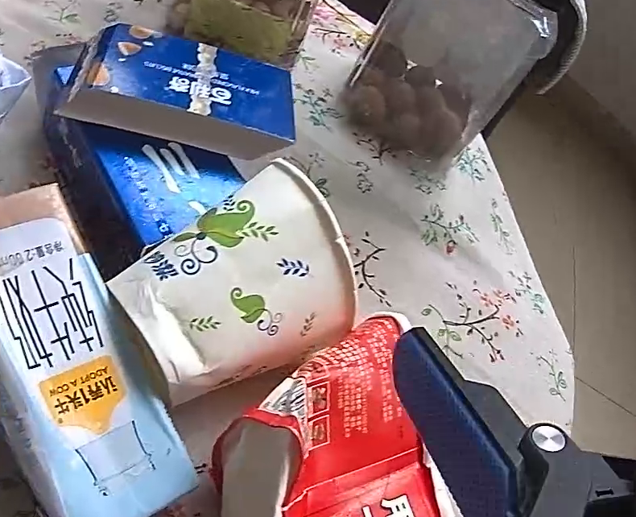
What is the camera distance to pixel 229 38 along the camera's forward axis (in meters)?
0.292

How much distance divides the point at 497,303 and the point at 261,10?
0.230 meters

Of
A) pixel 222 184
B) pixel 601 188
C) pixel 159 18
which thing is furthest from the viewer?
pixel 601 188

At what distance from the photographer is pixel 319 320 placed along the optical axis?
0.184 meters

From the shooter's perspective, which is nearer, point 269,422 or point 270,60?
point 269,422

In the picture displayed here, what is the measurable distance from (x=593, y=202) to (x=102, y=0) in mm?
1032

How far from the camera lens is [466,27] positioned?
0.249 metres

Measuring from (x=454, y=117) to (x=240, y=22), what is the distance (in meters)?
0.148

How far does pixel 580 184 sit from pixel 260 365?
1.035 meters

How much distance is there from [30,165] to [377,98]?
0.685ft

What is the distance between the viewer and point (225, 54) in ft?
0.726

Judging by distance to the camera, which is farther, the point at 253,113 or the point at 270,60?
the point at 270,60

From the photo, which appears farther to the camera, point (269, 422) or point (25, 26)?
point (25, 26)

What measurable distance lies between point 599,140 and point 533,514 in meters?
1.366

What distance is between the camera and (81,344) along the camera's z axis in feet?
0.472

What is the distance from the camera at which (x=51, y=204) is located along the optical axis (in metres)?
0.150

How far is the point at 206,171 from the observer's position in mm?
202

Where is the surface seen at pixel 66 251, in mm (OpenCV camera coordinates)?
(-82, -1, 149)

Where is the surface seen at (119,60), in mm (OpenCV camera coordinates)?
(-83, -85, 188)

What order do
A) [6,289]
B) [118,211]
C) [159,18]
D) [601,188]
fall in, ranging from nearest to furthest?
[6,289]
[118,211]
[159,18]
[601,188]

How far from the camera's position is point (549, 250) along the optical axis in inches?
31.78

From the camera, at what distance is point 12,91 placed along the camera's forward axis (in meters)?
0.176

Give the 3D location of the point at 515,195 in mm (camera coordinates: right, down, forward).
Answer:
(361, -101, 843)
